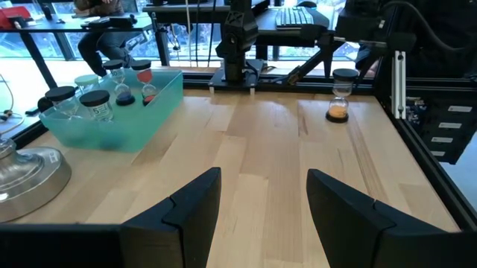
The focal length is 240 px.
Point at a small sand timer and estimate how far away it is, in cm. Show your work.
Position in the image: (345, 75)
Edge pixels: (337, 122), (346, 68)
Size in pixels = √((346 - 337)² + (122 - 68)²) = 55 px
True size ≈ 10.6 cm
Distance = focal length × true size / size in pixels = 240 × 10.6 / 55 = 46.3 cm
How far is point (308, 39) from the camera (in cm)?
45.4
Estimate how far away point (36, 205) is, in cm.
33.6
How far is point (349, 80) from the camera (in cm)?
44.7
